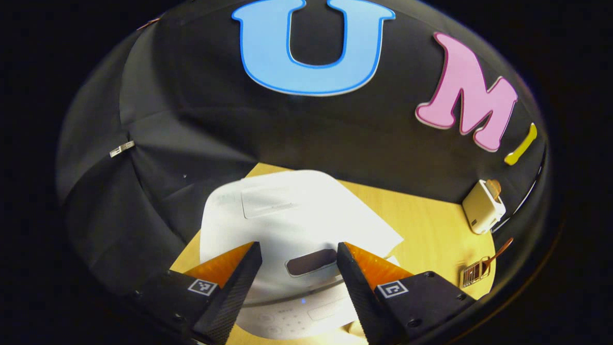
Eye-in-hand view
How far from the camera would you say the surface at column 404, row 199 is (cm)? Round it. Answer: 55 cm
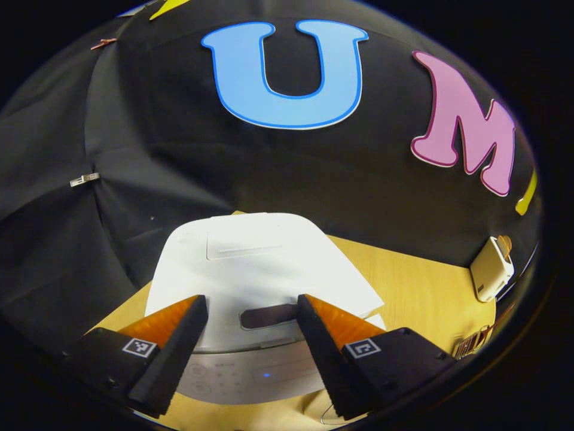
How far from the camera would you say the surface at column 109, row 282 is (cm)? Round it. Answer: 45 cm
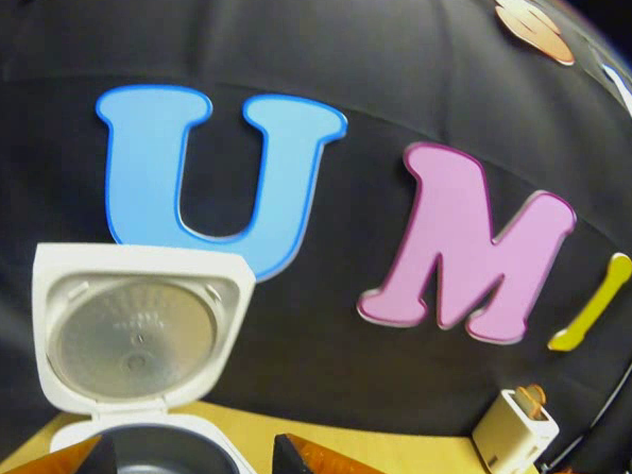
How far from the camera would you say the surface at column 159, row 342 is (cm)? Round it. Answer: 34 cm
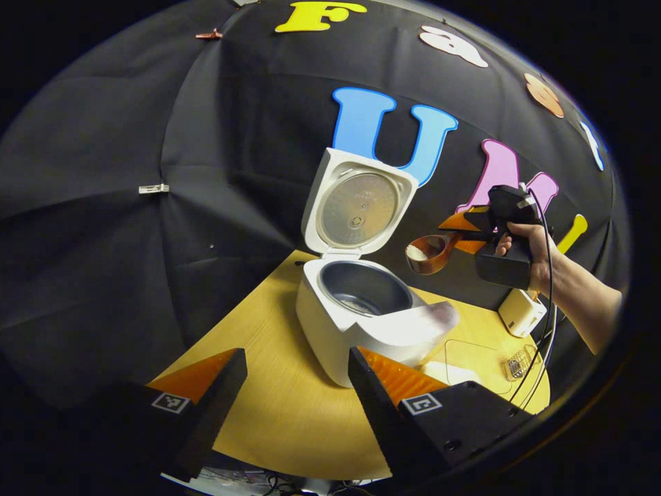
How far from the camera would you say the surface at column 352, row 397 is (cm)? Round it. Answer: 30 cm
